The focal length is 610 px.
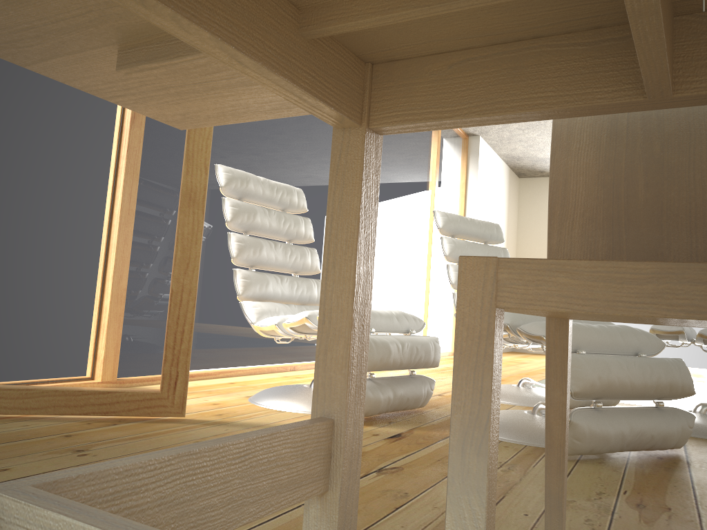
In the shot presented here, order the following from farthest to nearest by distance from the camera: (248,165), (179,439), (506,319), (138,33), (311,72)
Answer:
(248,165) → (506,319) → (179,439) → (138,33) → (311,72)

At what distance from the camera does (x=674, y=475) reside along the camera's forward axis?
165cm

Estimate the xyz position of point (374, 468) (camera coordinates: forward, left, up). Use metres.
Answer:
(1.50, -0.05, -0.54)

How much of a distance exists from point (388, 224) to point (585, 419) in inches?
132

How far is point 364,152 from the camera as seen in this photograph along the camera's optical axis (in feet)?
2.75

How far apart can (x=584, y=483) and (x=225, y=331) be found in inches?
81.6

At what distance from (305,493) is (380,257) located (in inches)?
163

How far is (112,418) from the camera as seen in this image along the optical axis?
1878mm

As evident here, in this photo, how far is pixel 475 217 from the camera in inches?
267

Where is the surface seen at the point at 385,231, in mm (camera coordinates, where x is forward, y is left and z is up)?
(4953, -260, 122)

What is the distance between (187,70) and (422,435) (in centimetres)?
143

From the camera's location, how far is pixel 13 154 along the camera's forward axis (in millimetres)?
1822

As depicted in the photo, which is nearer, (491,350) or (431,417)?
(491,350)

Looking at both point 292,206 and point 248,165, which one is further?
point 248,165

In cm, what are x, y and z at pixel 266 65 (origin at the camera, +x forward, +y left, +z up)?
(66, 9, 20)

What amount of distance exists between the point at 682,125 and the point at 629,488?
38.3 inches

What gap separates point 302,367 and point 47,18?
319 centimetres

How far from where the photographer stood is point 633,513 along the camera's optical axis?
4.19ft

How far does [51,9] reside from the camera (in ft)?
2.49

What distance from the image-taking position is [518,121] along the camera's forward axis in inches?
30.4

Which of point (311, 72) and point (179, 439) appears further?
point (179, 439)

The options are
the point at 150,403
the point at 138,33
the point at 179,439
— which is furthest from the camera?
the point at 150,403

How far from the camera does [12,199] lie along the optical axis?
181 centimetres
